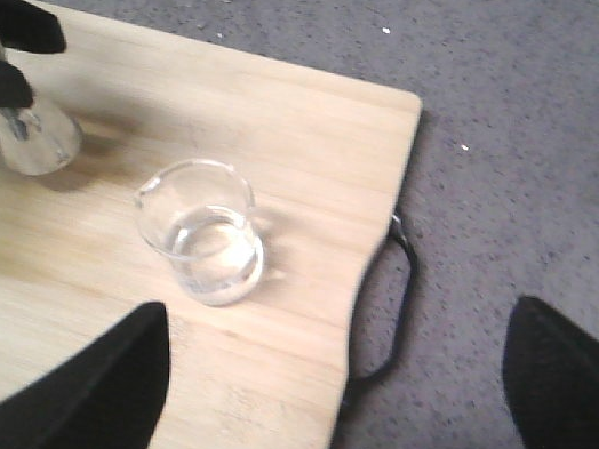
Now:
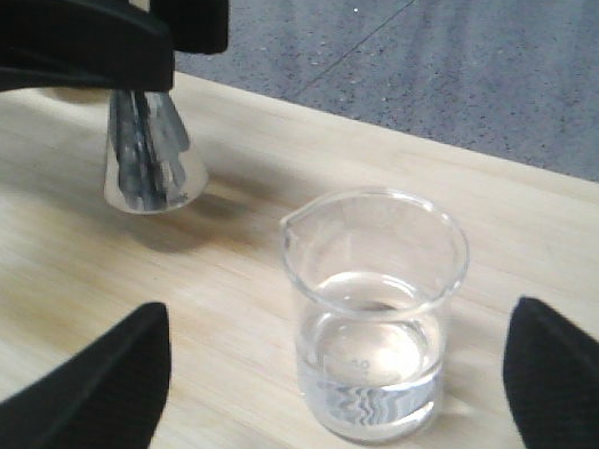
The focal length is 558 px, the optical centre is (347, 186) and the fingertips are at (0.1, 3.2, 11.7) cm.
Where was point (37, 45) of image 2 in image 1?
out of view
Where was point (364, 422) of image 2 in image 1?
[218, 293]
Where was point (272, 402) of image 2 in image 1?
[161, 290]
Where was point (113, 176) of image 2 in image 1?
[9, 151]
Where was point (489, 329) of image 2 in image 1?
[298, 219]
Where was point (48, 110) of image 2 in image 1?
out of view
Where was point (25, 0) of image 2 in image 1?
out of view
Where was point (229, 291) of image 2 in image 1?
[117, 216]
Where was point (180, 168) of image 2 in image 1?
[57, 142]
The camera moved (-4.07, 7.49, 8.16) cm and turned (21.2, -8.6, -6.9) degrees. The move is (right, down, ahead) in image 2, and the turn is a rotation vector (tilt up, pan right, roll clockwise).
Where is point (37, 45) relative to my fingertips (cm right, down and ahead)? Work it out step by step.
Same point in image 1: out of view, so can't triangulate
Depth ≈ 17.1 cm
Right of the camera = (x - centre x) × depth / focal length = (37 - 347) × 17.1 / 558 = -9.5 cm
Down from the camera = (y - centre y) × depth / focal length = (45 - 186) × 17.1 / 558 = -4.3 cm
From the fingertips = (right, down, depth) - fingertips = (-9.5, -4.3, 17.1) - (0.1, 3.2, 11.7) = (-9.6, -7.5, 5.4) cm
Would the fingertips close on that exact spot? no
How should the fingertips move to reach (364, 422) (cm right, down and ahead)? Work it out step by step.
Same point in image 1: (218, 293)
Lens distortion: small
Corrected for the turn = (218, 293) rotated by (-21.2, 8.6, 6.9) degrees = (265, 514)
Parallax in x = 265 - 364 = -99 px
Pixels from centre = 265 - 347 = -82 px
Depth = (focal length × move right - pixels from centre × move ahead) / parallax = (558 × (-4.07) - (-82) × 8.16) / (-99) = (-2271.06 - (-669.12)) / (-99) = -1601.94 / (-99) = 16.2 cm
Right of the camera = (x - centre x) × depth / focal length = (364 - 347) × 16.2 / 558 = 0.5 cm
Down from the camera = (y - centre y) × depth / focal length = (422 - 186) × 16.2 / 558 = 6.9 cm
From the fingertips = (right, down, depth) - fingertips = (0.5, 6.9, 16.2) - (0.1, 3.2, 11.7) = (0.4, 3.7, 4.5) cm
Would the fingertips close on that exact spot? no
